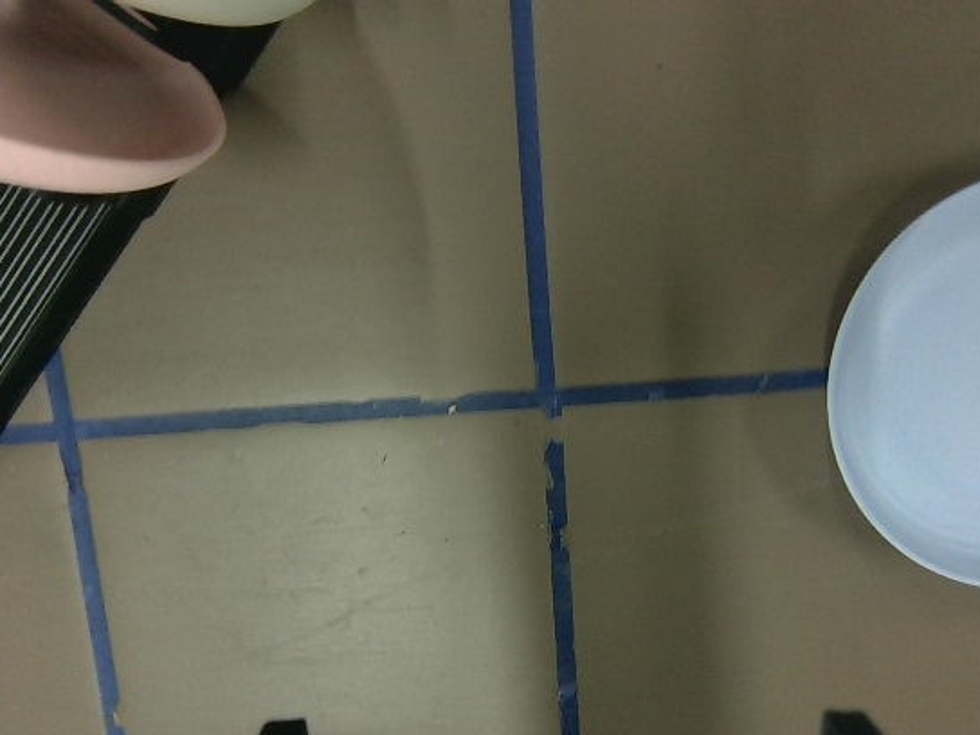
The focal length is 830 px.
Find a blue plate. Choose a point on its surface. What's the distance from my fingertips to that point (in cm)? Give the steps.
Where the fingertips would meet: pixel (557, 734), depth ≈ 16.0 cm
Blue plate: pixel (964, 370), depth ≈ 41.0 cm
Forward = object depth − fingertip depth = 41.0 − 16.0 = 25.0 cm
Right of the fingertips ≈ 21.9 cm
Down from the fingertips ≈ -8.8 cm
Total distance = √(forward² + right² + down²) = √(25.0² + 21.9² + (-8.8)²) = 34.4 cm
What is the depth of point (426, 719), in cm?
44.2
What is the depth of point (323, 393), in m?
0.412
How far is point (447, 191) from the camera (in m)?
0.395
